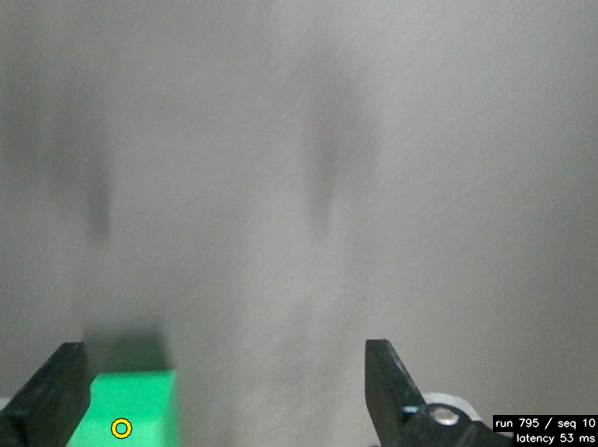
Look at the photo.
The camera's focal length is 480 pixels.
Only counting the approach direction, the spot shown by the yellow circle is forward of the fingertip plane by 0.3 in.
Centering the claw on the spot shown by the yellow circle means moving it 1.6 in left and 1.0 in down.
